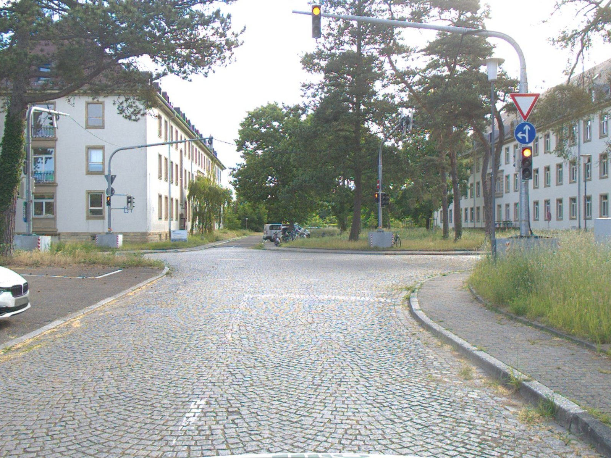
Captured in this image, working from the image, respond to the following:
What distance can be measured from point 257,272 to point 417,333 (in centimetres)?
1188

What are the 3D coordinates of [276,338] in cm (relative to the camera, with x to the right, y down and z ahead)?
(-40, 144, 851)

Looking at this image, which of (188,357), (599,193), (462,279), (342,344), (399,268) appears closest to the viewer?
(188,357)

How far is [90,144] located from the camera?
49399mm

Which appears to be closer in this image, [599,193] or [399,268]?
[399,268]

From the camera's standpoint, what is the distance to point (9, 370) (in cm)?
687

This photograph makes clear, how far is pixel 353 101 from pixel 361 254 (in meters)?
17.7

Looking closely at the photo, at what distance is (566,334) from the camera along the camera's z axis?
8143 mm

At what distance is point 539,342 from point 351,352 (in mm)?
2422

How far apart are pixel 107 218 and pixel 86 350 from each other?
144 feet

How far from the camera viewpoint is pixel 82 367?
6.97 meters

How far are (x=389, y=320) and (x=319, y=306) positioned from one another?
163 cm

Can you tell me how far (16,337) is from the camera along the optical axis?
9.12m

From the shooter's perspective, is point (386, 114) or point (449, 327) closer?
point (449, 327)

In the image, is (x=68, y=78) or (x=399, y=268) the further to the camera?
(x=399, y=268)

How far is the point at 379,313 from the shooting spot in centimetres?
1126

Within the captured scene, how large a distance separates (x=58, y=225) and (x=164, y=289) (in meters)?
37.3

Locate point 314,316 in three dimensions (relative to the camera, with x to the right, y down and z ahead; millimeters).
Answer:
(151, 1452, 10707)

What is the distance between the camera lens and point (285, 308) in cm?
1173

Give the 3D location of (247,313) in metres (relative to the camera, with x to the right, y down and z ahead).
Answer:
(-1.03, 1.42, 10.84)

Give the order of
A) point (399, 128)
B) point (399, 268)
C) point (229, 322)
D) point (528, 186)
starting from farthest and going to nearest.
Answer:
point (528, 186), point (399, 128), point (399, 268), point (229, 322)

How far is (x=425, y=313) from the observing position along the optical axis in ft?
35.5

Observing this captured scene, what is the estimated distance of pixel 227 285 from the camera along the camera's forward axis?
53.2 ft
